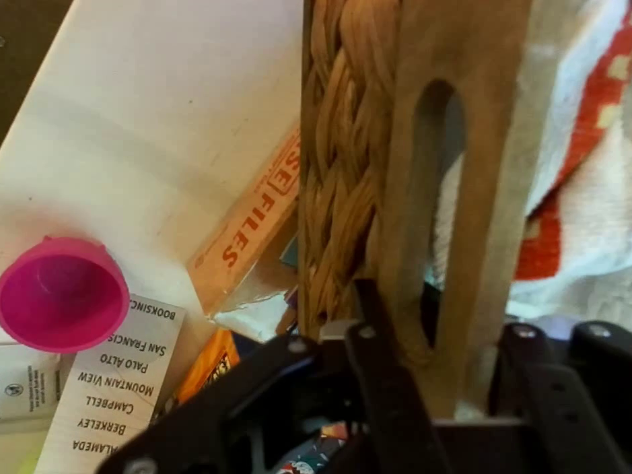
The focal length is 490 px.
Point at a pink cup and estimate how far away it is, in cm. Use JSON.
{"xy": [62, 295], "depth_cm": 26.7}
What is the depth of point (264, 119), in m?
0.264
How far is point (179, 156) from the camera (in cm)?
25.9
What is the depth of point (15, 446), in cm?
30.6
